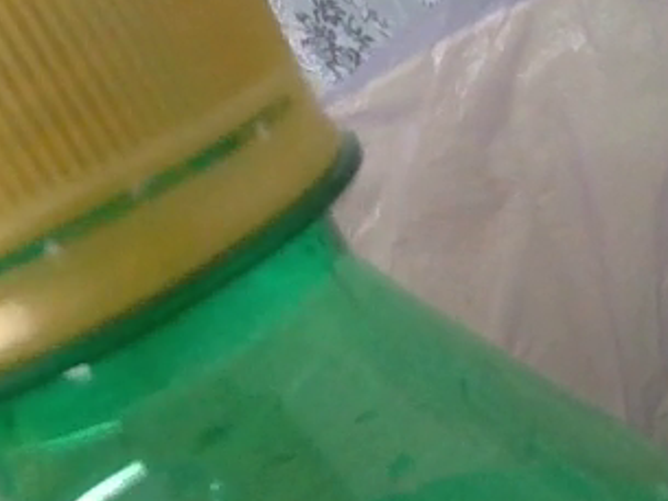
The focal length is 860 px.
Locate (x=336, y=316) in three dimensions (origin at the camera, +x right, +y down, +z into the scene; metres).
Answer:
(0.000, 0.005, 0.067)

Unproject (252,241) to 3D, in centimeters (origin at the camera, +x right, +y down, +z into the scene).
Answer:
(-0.6, -0.1, 6.2)

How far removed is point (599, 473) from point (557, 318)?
16.4 cm

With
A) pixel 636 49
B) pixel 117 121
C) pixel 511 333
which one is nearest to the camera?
pixel 117 121

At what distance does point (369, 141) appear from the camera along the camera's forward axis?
0.20 metres

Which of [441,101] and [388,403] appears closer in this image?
[388,403]

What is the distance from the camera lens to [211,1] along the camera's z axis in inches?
2.48

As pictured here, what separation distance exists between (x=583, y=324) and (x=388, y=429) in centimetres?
18.0

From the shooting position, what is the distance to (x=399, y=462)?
0.07 meters

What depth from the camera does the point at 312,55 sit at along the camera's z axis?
0.38m

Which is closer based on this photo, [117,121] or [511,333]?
[117,121]

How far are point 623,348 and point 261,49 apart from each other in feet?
0.66

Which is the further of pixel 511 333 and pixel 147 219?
pixel 511 333

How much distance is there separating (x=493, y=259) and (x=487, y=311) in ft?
0.05

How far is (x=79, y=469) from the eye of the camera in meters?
0.06

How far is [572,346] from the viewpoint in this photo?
0.24 metres

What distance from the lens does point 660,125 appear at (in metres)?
0.20

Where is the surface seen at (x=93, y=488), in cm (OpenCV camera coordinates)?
(-1.7, 1.7, 6.3)

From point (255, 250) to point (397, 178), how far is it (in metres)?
0.14

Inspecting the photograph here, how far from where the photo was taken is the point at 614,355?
240mm

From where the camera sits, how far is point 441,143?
0.653 feet

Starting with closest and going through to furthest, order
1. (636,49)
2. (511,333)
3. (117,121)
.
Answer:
1. (117,121)
2. (636,49)
3. (511,333)
